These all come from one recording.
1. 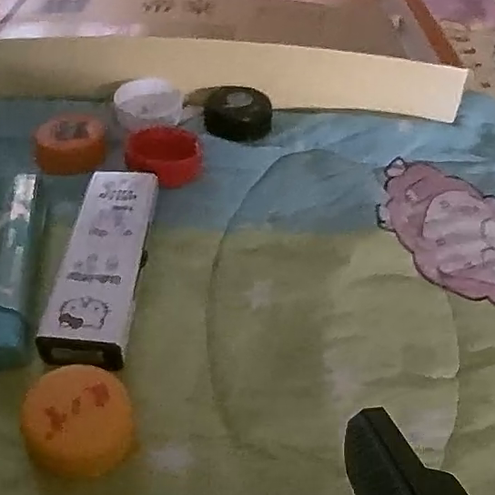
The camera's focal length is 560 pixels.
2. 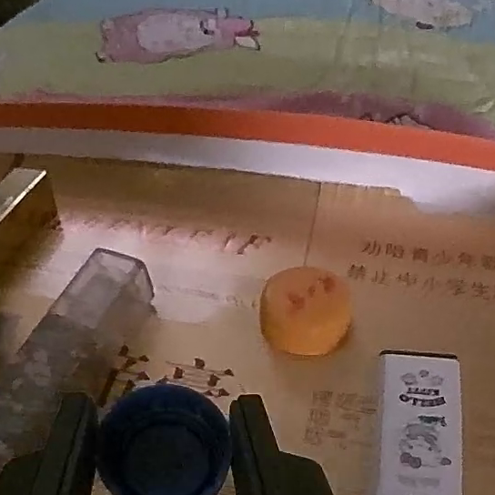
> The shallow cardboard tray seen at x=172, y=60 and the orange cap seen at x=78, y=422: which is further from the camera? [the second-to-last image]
The shallow cardboard tray
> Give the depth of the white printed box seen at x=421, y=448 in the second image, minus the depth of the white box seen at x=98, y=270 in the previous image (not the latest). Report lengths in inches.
-1.6 in
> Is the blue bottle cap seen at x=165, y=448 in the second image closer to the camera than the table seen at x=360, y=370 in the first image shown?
Yes
